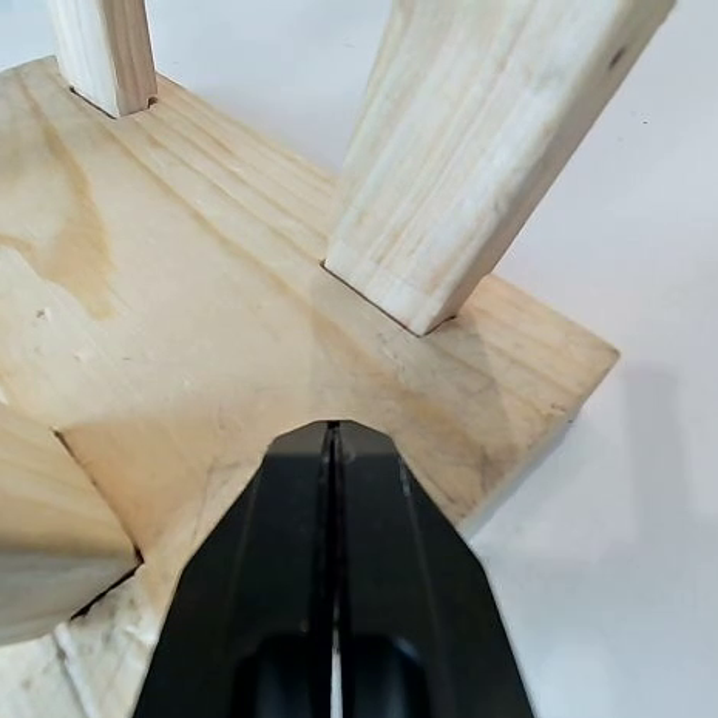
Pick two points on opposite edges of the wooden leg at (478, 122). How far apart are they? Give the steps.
Real span ~ 4.4 cm
Opposite edges: (379, 55), (555, 175)
Span in pixels = sqrt((555 - 379)**2 + (175 - 55)**2) = 213 px
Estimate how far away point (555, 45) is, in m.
0.077
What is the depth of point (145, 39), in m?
0.175
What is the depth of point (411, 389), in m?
0.110
